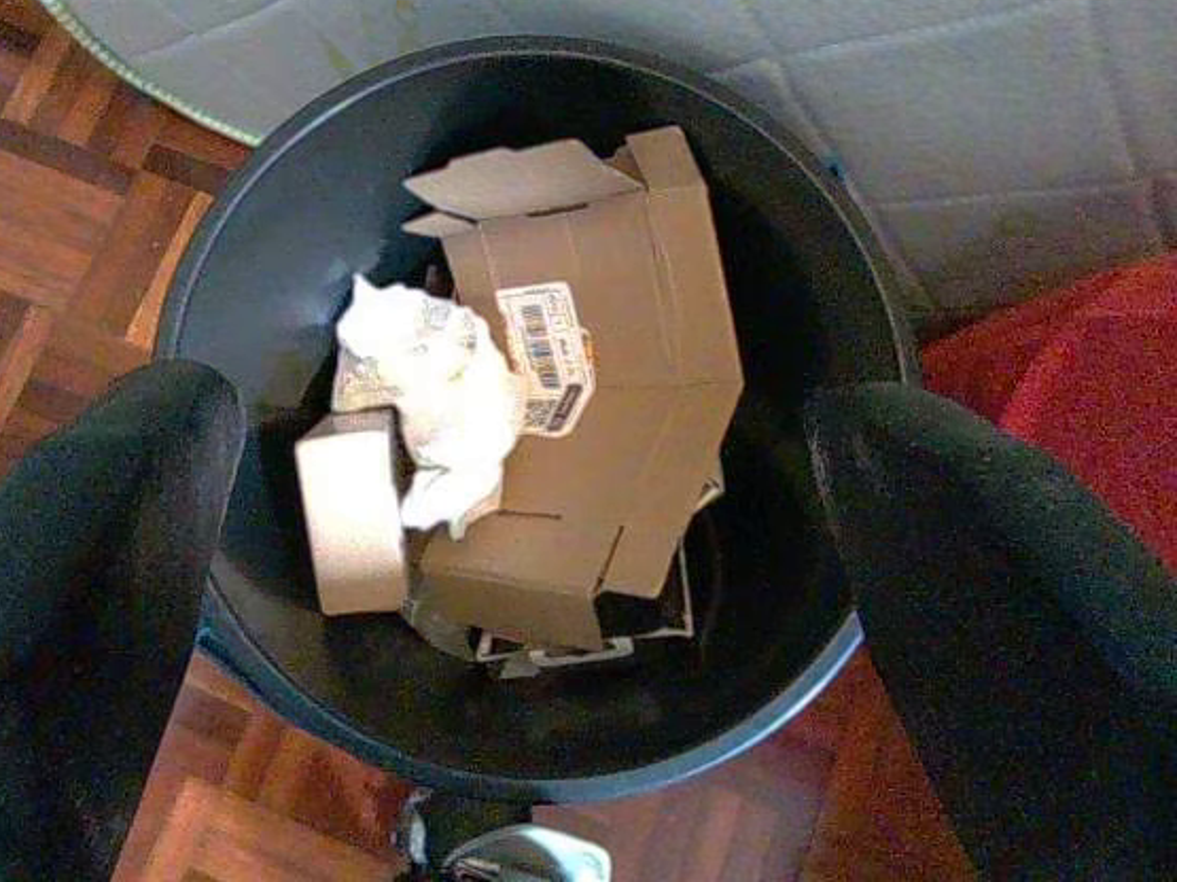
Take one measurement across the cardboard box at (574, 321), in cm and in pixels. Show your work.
True size ≈ 22.2 cm
Edges: (565, 141), (591, 650)
Apparent size = √((591 - 565)² + (650 - 141)²) = 510 px
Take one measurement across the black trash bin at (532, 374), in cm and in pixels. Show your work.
True size ≈ 29.3 cm
Edges: (444, 788), (603, 45)
Apparent size = √((603 - 444)² + (788 - 45)²) = 760 px
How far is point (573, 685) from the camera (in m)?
0.403
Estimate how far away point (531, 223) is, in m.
0.452
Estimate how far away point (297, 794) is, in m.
0.560
